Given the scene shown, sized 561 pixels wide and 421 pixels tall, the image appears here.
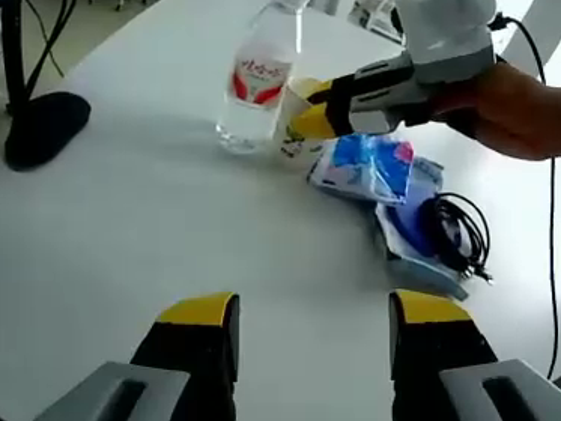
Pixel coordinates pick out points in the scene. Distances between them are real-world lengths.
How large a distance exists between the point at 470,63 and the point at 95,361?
1.003ft

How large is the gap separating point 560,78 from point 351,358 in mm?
3173

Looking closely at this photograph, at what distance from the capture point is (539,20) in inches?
76.19

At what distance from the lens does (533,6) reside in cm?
197.2

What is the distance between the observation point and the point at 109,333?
16.8cm

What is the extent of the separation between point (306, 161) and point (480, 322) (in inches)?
9.92

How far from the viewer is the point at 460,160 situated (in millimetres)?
504

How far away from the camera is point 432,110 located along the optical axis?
0.666 ft

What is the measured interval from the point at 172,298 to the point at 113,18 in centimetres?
263.5

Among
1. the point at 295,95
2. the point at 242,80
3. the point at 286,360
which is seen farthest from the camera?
the point at 295,95

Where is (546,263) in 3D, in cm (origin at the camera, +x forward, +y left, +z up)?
(37.9, -42.4, -11.0)

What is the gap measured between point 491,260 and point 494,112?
0.790ft

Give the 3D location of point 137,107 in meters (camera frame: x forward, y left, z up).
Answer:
(0.306, 0.157, 0.104)

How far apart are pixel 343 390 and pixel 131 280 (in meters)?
0.16

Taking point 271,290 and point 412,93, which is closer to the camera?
point 412,93

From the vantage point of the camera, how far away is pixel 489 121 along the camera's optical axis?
19.3 cm

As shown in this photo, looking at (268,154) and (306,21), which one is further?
(306,21)

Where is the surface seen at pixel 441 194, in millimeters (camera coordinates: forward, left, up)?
(343, -190, 14)

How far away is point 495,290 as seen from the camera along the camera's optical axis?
0.30m

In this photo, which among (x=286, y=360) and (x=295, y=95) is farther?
(x=295, y=95)

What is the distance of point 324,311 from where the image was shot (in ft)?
0.76

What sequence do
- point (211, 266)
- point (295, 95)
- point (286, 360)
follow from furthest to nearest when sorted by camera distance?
point (295, 95)
point (211, 266)
point (286, 360)

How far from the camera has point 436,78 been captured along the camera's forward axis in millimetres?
185
